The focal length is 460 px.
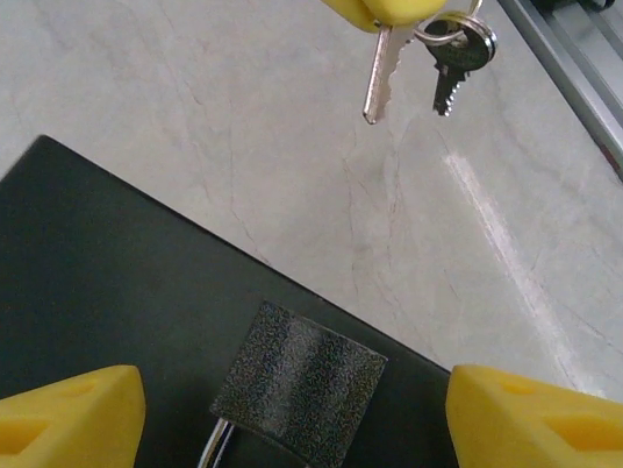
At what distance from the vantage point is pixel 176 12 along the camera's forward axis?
1.230 ft

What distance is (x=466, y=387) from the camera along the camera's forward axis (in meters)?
0.087

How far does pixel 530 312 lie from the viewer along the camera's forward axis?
28.5 centimetres

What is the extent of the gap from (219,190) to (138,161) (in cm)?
6.8

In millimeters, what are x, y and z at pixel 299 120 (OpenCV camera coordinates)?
(-9, -84, 335)

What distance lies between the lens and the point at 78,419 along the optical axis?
6.8 centimetres

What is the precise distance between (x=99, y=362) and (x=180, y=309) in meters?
0.025

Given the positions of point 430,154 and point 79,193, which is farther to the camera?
point 430,154

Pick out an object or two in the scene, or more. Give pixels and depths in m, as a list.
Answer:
- key (378, 76): 0.087 m
- black box (67, 263): 0.129 m

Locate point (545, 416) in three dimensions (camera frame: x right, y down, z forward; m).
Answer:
(0.036, 0.028, 0.072)

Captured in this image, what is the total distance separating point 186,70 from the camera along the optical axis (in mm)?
356

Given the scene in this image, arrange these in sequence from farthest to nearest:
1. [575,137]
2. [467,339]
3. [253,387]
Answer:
[575,137] → [467,339] → [253,387]

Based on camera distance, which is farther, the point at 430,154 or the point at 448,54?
the point at 430,154

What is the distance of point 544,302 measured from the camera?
28.6 centimetres

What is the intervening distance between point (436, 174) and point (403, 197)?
2.8cm

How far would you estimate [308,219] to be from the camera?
312 millimetres

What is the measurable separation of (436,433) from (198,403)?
59mm

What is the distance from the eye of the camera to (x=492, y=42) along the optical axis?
0.101 meters
